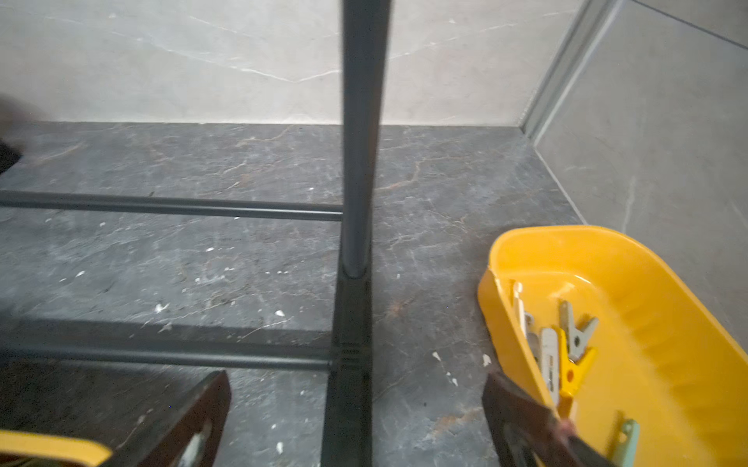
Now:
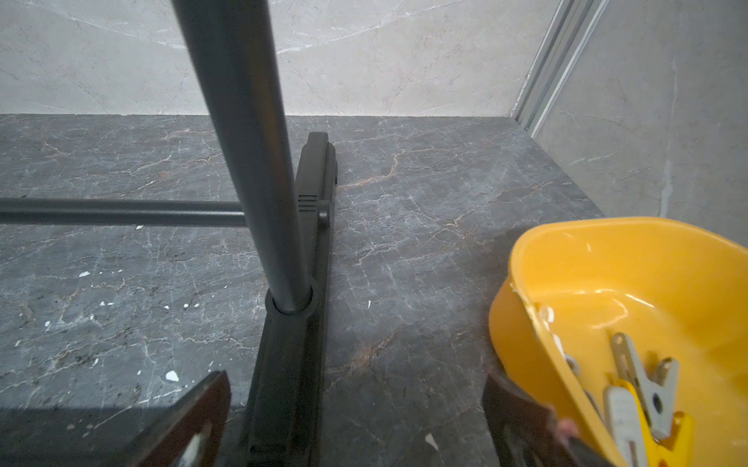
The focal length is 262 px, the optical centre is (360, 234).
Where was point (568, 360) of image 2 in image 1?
[527, 315]
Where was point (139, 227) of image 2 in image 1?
[237, 217]
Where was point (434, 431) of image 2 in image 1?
[438, 351]
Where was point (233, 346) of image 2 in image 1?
[314, 298]
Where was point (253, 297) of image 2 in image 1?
[321, 268]
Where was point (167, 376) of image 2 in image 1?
[277, 313]
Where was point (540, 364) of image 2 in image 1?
[501, 311]
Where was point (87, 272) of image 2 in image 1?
[211, 248]
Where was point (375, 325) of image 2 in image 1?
[402, 289]
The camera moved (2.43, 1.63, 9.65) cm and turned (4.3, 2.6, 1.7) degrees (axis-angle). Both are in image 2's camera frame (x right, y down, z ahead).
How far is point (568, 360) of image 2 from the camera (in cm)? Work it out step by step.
Same point in image 1: (527, 315)
Lens distortion: small, but non-square pixels can throw off triangulation
Estimated depth ~ 17.3 cm
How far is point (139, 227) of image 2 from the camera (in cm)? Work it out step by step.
Same point in image 1: (237, 217)
Lens distortion: small
With the camera's turn undone = (237, 217) rotated by (-4.3, -2.6, -1.7) degrees = (222, 240)
Parallax in x = 222 - 139 = 83 px
Pixels from centre = 222 - 360 = -138 px
Depth = (focal length * move right - pixels from centre * move ahead) / parallax = (262 * 2.43 - (-138) * 9.65) / 83 = (636.66 - (-1331.7)) / 83 = 1968.36 / 83 = 23.7 cm
